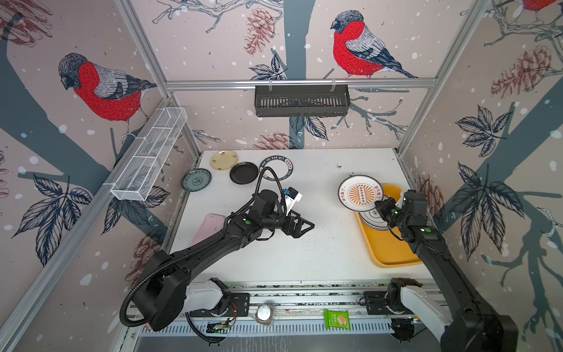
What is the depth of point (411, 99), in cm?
102.5
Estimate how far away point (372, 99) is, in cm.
103.3
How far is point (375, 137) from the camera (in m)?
1.206
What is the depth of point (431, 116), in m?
1.012
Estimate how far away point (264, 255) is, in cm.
87.3
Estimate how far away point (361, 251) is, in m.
0.867
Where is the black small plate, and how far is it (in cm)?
(244, 172), 110.1 cm
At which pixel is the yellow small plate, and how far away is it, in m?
(228, 159), 1.185 m
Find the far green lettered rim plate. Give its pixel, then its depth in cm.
(288, 163), 115.9 cm
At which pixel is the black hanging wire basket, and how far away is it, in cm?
(333, 100), 95.0 cm
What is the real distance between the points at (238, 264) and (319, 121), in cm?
78.6
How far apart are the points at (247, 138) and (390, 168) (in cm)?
80.2
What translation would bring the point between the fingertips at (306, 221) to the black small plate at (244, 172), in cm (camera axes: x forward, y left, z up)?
33.2, 29.0, 17.0
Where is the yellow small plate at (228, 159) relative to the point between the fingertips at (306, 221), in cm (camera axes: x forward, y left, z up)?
41.6, 40.0, 24.2
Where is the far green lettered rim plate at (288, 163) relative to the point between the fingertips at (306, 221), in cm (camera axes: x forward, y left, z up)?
38.9, 6.4, 22.1
